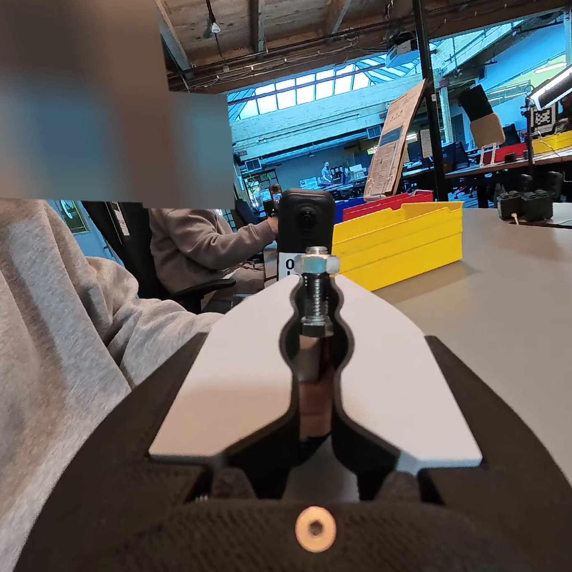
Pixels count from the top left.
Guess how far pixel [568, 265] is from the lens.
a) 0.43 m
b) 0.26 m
a)
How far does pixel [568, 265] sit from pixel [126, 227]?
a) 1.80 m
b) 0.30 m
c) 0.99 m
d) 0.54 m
c)
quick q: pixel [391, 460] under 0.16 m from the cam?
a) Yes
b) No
a)
